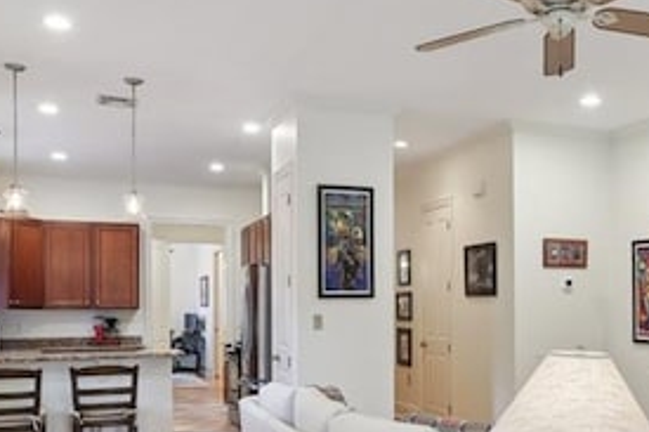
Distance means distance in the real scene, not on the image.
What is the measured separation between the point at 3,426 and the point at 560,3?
4.00m

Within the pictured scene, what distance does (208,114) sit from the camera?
6493mm

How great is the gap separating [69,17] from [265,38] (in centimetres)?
102

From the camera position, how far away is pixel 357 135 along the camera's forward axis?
19.7 feet

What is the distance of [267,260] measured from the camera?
279 inches

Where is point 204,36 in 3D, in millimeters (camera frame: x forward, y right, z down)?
(4696, -651, -1005)

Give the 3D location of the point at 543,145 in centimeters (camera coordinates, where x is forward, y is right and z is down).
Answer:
(651, 191, -62)

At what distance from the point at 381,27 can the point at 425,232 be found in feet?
13.3

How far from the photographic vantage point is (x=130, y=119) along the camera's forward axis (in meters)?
6.79

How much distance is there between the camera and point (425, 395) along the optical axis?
797 cm

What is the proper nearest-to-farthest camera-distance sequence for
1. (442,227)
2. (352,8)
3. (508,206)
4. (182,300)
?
(352,8) < (508,206) < (442,227) < (182,300)

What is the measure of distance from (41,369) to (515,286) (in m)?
3.60

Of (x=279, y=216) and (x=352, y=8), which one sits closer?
(x=352, y=8)

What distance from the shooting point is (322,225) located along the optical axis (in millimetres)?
5802

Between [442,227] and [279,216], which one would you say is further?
[442,227]

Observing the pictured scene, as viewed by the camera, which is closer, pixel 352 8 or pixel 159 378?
pixel 352 8

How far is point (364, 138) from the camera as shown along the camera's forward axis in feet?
19.8

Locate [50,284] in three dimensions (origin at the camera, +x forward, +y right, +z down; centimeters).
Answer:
(868, -283, 76)

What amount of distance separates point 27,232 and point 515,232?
16.8ft

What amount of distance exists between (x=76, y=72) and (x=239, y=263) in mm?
4651

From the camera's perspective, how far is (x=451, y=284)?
7.48 metres

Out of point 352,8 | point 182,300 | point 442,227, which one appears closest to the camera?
point 352,8

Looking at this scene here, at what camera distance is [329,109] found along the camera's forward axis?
19.5 feet
